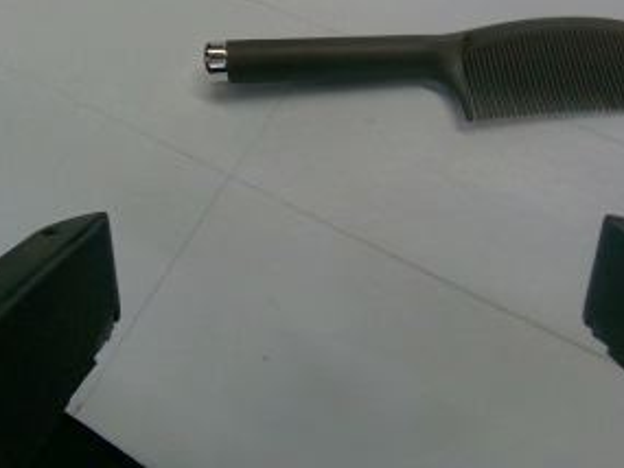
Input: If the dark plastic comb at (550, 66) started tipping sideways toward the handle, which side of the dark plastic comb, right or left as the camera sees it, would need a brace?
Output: left
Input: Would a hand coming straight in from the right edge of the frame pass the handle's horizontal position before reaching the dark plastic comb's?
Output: no
